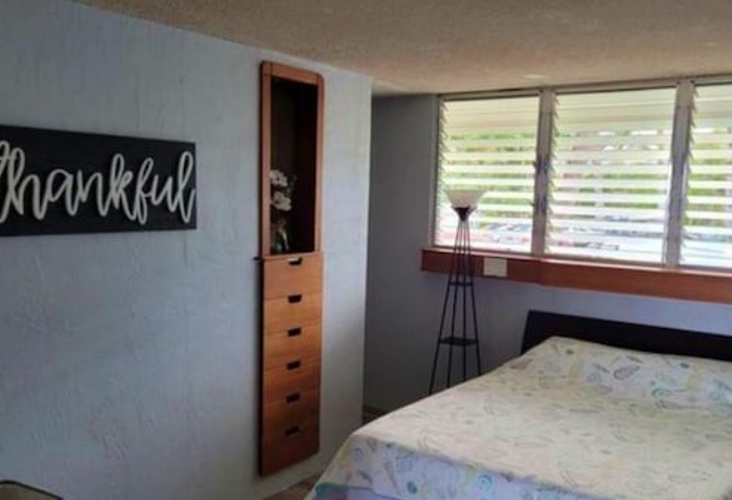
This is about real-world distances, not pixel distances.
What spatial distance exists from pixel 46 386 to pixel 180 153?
1.05 meters

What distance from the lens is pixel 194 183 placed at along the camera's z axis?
2.91 m

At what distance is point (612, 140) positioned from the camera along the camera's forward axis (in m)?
3.73

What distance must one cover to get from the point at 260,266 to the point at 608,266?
6.32 ft

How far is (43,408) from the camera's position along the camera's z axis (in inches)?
96.2

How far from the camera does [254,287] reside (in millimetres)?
3258

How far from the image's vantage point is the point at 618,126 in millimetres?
3717

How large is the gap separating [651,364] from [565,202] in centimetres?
108

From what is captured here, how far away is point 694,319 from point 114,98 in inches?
119

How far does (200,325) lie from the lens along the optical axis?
9.90ft

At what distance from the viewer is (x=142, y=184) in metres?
2.69

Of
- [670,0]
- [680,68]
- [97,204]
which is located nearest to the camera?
[670,0]

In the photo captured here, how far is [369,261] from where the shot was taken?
4774mm

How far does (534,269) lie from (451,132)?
1100 mm

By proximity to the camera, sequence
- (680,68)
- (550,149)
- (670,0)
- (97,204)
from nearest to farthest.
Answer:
1. (670,0)
2. (97,204)
3. (680,68)
4. (550,149)

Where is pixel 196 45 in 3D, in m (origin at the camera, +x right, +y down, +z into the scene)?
(-0.73, -0.88, 2.87)

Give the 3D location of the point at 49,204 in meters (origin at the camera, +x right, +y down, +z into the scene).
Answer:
(-1.13, -0.16, 2.38)

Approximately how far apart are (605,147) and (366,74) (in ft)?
4.68

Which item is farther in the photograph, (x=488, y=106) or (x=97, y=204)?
(x=488, y=106)

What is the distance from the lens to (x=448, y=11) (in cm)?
233

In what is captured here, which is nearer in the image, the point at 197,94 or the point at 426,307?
the point at 197,94

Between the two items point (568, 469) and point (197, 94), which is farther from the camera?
point (197, 94)

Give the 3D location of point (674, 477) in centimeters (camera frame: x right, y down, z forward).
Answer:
(108, 80, 229)
